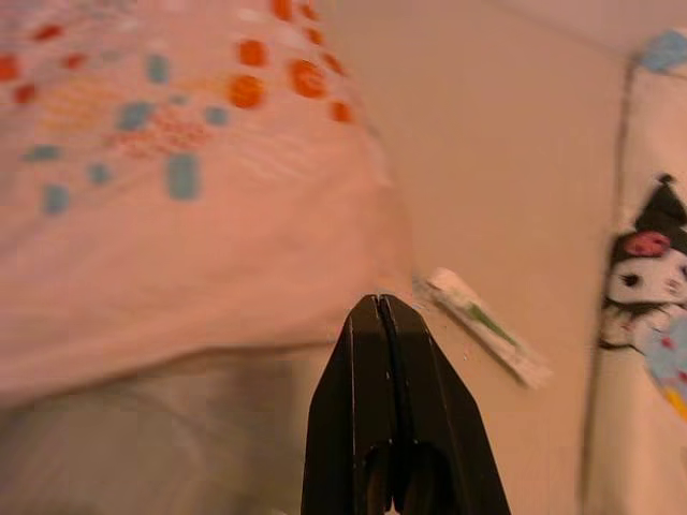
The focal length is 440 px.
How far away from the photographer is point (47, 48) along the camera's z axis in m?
0.376

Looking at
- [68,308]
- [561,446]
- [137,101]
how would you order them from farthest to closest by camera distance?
1. [561,446]
2. [137,101]
3. [68,308]

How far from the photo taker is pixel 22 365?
28.9 cm

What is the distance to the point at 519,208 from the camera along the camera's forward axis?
1.766 feet

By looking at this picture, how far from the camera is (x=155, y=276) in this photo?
0.299 m

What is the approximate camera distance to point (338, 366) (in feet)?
0.273

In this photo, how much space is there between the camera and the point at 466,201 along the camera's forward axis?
52.6 centimetres

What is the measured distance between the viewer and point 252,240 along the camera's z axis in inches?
12.45

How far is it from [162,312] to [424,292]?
25.7 centimetres

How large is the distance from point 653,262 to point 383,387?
0.522m

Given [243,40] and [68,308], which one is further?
[243,40]

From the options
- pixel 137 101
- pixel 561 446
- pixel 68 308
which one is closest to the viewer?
pixel 68 308

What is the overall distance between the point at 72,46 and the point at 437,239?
39.4 centimetres

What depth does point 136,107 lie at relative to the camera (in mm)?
336

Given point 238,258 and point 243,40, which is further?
point 243,40

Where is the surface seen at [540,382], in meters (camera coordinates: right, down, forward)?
(0.192, 0.133, 0.430)

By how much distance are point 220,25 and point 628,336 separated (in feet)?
1.613

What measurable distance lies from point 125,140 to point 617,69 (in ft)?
2.663

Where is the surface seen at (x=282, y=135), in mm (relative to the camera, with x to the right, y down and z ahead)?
(-52, -91, 346)

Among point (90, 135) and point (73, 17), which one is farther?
point (73, 17)

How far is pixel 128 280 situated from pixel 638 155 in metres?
0.642

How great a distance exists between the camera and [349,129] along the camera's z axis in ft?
1.218

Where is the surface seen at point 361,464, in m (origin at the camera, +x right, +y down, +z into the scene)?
(0.002, 0.032, 0.064)
